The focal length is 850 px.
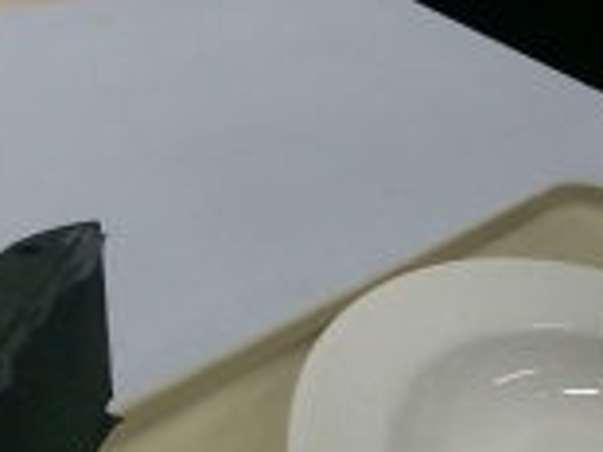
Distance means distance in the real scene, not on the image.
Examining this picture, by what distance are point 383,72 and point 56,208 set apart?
261 mm

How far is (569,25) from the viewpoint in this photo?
3.395 feet

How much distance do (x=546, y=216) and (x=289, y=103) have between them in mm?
156

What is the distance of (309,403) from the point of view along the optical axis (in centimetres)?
24.2

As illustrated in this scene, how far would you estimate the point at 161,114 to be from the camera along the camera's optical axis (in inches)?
17.46

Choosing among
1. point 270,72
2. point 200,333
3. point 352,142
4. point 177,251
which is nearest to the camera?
point 200,333

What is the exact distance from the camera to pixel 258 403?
28.3 cm

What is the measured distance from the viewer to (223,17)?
22.43 inches

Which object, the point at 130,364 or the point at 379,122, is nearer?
the point at 130,364

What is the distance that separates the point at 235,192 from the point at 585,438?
18.5 centimetres

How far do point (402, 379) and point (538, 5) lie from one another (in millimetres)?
901

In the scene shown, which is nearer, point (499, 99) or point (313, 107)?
point (313, 107)

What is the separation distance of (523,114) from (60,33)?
0.945 ft

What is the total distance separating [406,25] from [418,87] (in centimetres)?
11.2

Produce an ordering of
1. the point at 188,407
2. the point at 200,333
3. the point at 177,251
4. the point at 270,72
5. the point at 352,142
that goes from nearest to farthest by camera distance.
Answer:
the point at 188,407 < the point at 200,333 < the point at 177,251 < the point at 352,142 < the point at 270,72

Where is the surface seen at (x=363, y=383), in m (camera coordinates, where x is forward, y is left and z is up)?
(0.257, -0.019, -0.048)

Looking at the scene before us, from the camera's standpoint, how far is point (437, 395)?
279 millimetres

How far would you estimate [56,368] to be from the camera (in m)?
0.080

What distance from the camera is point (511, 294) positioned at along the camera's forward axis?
307 millimetres

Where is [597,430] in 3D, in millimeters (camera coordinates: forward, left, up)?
(302, -106, -73)

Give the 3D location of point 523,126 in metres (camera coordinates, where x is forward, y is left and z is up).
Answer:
(0.517, -0.136, 0.061)

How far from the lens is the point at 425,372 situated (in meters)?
0.274

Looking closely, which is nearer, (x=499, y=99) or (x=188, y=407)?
(x=188, y=407)
